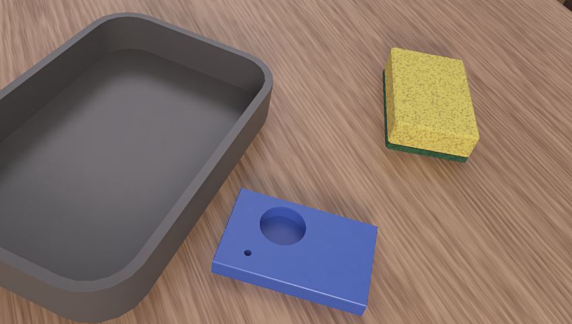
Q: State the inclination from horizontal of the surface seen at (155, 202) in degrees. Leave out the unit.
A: 0
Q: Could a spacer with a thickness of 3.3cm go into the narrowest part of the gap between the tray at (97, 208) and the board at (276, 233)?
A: no
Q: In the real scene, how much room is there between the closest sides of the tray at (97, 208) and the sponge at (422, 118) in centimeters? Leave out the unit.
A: 10.2
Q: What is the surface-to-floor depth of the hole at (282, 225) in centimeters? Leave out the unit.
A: 1.1
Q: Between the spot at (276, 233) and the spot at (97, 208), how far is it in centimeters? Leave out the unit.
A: 12.2
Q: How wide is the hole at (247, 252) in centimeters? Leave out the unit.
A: 0.5
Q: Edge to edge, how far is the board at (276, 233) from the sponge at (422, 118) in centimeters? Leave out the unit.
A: 9.4
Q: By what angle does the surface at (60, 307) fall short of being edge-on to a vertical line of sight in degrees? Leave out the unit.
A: 0
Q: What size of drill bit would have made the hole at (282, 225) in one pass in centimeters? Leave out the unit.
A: 3.2
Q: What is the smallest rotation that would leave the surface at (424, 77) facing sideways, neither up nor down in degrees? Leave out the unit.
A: 90
